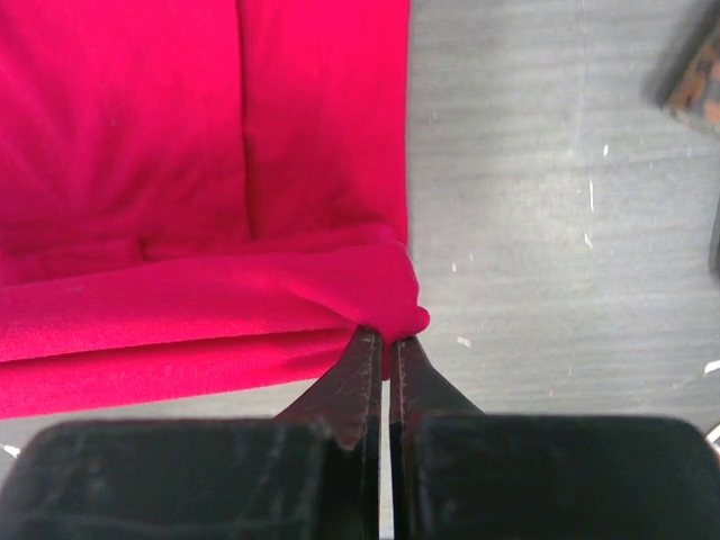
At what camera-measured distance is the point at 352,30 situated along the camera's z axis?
235mm

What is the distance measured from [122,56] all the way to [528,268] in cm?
24.0

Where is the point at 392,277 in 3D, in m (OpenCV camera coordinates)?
(0.010, 0.002, 0.141)

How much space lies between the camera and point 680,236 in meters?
0.26

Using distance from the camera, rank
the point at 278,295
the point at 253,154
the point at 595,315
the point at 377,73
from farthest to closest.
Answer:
the point at 595,315, the point at 253,154, the point at 377,73, the point at 278,295

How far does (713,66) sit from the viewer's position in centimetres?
20.4

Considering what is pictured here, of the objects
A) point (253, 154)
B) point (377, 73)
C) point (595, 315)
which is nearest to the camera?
point (377, 73)

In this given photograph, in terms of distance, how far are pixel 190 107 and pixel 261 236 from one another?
74 millimetres

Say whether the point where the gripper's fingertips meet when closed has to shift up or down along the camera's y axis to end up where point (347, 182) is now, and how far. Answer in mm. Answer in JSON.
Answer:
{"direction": "up", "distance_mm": 66}

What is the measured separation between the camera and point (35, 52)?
0.25 metres

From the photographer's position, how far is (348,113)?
9.75 inches

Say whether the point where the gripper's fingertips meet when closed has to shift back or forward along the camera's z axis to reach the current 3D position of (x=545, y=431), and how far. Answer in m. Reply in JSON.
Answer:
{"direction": "back", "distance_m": 0.116}

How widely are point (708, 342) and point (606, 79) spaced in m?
0.18

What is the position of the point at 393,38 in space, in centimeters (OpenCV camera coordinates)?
(1.6, -11.2, 23.5)

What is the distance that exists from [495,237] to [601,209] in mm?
60

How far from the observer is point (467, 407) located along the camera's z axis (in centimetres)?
8.1

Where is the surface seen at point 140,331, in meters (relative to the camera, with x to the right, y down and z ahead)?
(-0.063, 0.018, 0.145)

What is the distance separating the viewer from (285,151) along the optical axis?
0.26m

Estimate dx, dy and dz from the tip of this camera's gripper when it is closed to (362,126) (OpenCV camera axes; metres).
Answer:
(-0.007, -0.093, 0.100)

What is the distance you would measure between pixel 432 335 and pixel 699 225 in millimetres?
166

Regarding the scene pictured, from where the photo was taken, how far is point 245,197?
0.27 meters

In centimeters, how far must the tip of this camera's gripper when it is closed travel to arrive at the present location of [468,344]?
16.7

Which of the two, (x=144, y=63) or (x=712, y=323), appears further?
(x=712, y=323)

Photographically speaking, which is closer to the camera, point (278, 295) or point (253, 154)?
point (278, 295)

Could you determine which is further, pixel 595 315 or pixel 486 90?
pixel 595 315

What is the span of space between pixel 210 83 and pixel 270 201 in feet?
0.21

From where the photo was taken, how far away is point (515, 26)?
0.23m
